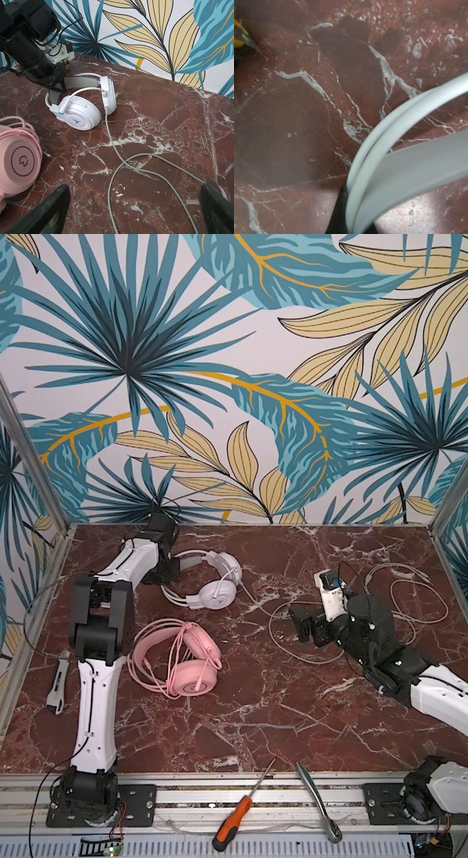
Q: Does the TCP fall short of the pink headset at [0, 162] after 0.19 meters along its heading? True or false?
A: false
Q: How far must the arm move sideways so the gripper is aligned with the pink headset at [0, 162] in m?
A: left 0.207 meters
